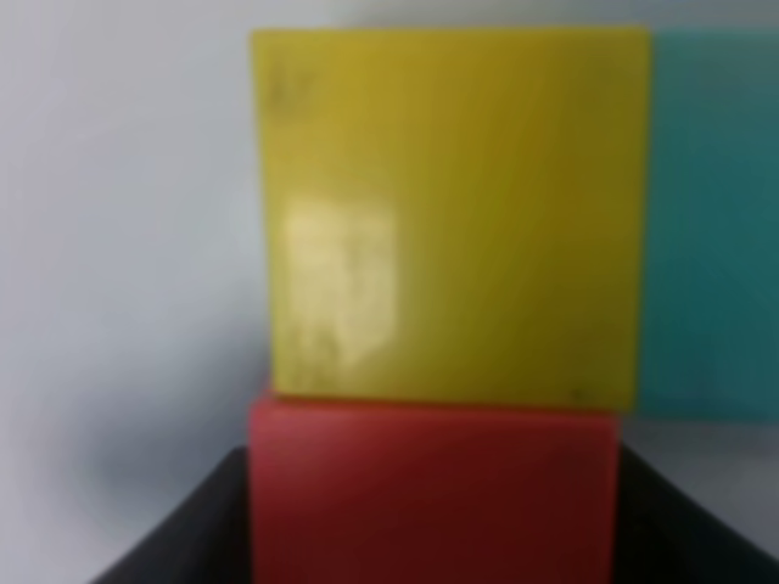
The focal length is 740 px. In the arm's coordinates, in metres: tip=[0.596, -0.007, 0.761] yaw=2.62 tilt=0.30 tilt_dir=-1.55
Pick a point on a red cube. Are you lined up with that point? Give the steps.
Red cube: pixel (432, 493)
Where the gripper would land: (407, 477)
Offset right in the picture ~ 0.006 m
Offset up in the picture ~ 0.008 m (as if seen from straight overhead; perspective puts the point's pixel below the landing spot)
Picture right, in the arm's axes = (cos(yaw), sin(yaw)) = (cos(2.62), sin(2.62)) = (-0.867, 0.498)
Picture up, in the arm's axes = (-sin(yaw), cos(yaw)) = (-0.498, -0.867)
Move = offset right * picture right + offset up * picture up = 0.006 * (-0.867, 0.498) + 0.008 * (-0.498, -0.867) = (-0.009, -0.004) m
New position = tip + move = (0.596, -0.007) + (-0.009, -0.004) = (0.587, -0.011) m
Distance to move = sqrt((-0.009)**2 + (-0.004)**2) = 0.010 m
Lined up (within 0.02 m)? 0.010 < 0.02, so yes
